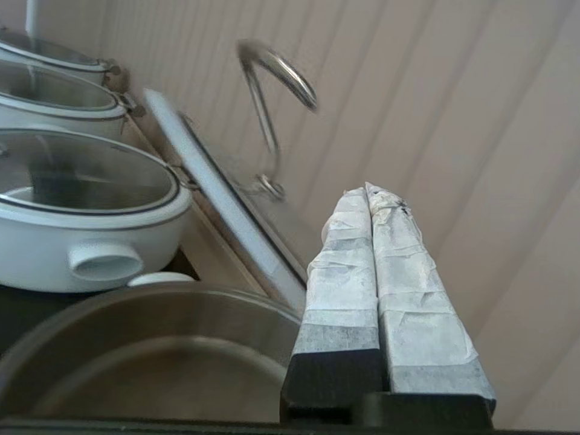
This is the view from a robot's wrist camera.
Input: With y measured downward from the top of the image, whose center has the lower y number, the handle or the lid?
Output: the lid
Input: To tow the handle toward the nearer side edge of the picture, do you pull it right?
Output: no
